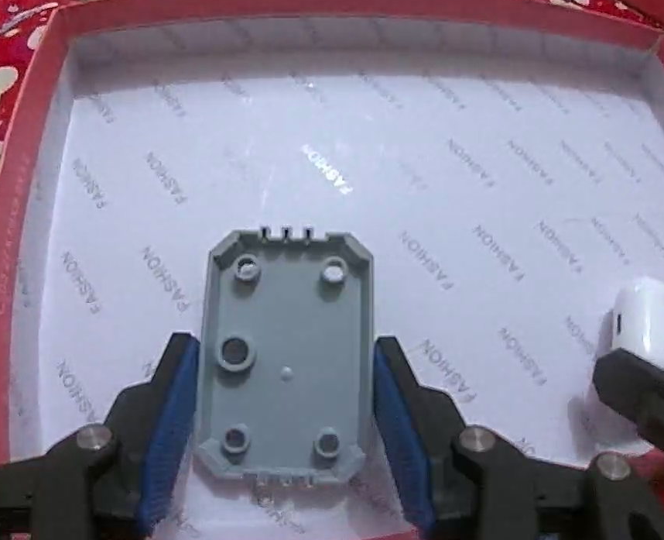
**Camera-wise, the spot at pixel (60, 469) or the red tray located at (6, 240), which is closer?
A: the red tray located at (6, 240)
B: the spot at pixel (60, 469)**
B

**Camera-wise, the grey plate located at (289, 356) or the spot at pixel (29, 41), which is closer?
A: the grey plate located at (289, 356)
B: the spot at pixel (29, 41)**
A

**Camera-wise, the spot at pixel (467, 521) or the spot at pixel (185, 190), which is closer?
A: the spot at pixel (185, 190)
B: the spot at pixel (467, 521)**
B

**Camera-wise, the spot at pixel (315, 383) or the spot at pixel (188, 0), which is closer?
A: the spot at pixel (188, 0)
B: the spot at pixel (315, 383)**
B

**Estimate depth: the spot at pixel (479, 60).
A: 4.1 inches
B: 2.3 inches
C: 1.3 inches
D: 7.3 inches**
D

